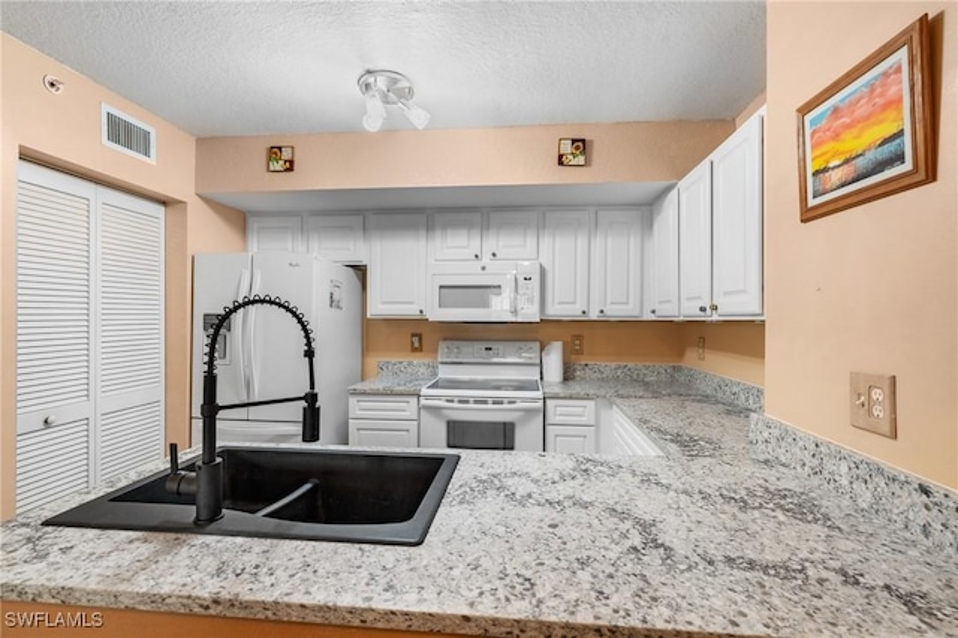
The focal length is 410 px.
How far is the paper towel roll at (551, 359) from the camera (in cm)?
303.1
